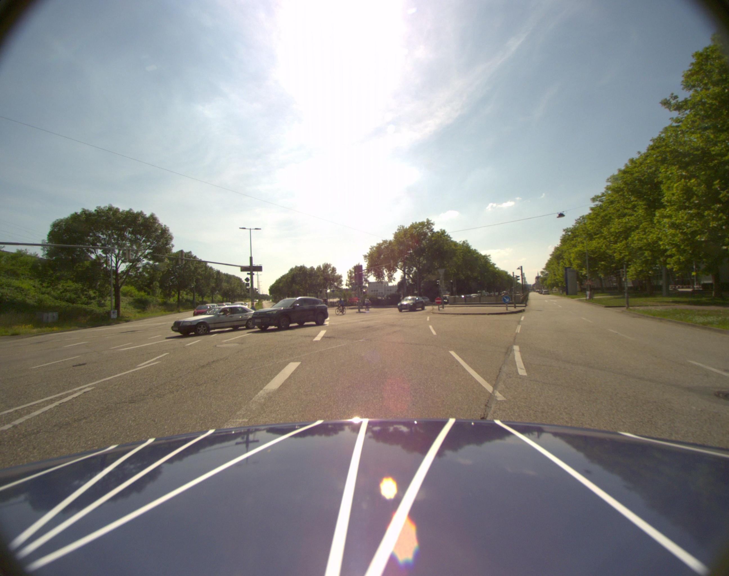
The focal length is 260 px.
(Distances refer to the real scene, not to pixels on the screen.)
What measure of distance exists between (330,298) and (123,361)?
5207 centimetres

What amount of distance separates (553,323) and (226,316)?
18.1 metres

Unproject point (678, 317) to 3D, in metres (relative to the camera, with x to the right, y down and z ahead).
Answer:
(16.09, 1.37, 13.17)

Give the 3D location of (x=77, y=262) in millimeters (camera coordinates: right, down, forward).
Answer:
(-28605, -2831, 25367)

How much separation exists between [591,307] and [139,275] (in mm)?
53959

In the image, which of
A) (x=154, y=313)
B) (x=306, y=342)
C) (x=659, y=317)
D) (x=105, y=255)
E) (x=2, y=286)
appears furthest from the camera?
(x=154, y=313)

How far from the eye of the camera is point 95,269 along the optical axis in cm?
2793

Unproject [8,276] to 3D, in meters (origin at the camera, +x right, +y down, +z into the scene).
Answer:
(-39.57, -1.56, 28.33)

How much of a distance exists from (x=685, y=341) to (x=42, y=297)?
163 feet

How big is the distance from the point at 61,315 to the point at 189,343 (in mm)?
27088

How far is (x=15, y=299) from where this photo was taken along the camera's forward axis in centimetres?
2500

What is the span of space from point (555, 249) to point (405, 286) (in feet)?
178

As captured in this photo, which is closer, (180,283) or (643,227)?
(643,227)

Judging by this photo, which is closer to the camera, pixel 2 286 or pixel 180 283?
pixel 2 286

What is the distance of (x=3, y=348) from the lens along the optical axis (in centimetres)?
1240

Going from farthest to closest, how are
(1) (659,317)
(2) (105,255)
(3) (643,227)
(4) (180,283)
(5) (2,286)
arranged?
(4) (180,283)
(2) (105,255)
(5) (2,286)
(3) (643,227)
(1) (659,317)

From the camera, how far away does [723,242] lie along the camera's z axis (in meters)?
14.1

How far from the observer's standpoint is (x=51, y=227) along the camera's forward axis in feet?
86.6

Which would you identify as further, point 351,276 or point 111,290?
point 351,276

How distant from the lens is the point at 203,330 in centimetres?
1244

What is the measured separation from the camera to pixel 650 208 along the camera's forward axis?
22.6 meters

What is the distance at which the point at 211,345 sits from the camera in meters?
9.33

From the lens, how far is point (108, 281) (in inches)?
1148
